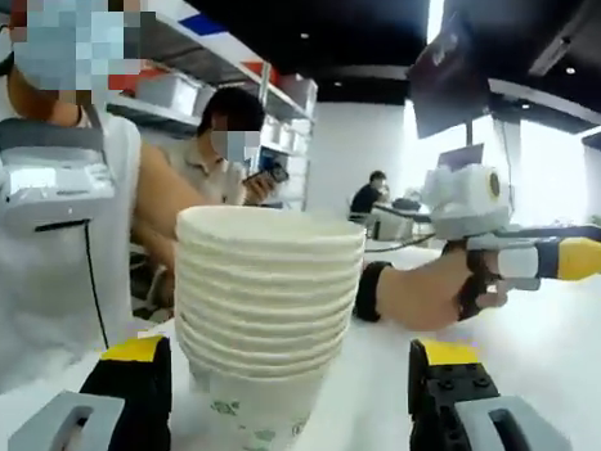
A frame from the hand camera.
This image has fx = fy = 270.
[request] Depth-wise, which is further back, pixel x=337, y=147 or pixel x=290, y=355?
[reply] Pixel x=337, y=147 is the farther one.
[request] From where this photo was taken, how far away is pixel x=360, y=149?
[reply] Depth: 473.7cm.
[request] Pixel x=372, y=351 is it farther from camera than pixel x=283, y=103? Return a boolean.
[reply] False
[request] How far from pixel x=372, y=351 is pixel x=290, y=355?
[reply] About 18.9cm, straight-line.
